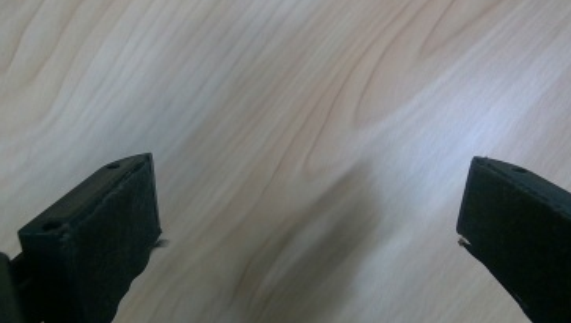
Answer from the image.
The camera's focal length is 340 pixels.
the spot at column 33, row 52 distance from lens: 13.2 cm
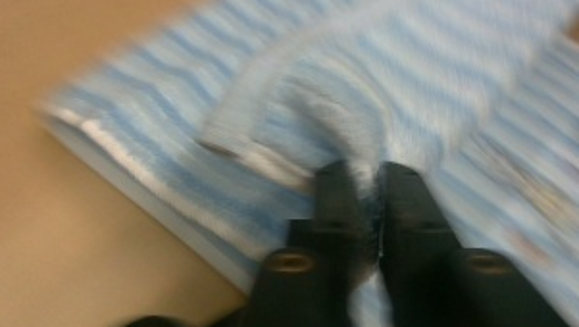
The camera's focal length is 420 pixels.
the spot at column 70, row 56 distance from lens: 21.7 cm
